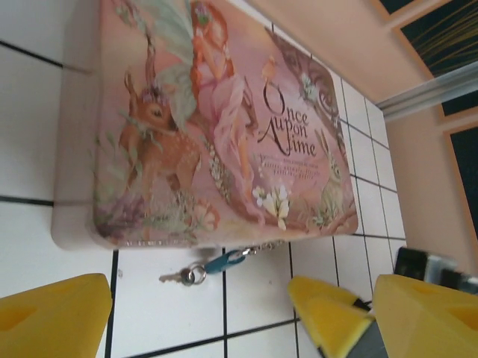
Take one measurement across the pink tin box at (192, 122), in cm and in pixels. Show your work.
True span: about 24.6 cm
Opposite edges: (59, 124), (339, 121)
Span in the image = sqrt((339 - 59)^2 + (124 - 121)^2) = 280 px
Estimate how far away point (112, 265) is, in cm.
20.4
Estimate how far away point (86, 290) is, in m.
0.080
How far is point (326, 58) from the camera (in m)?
0.554
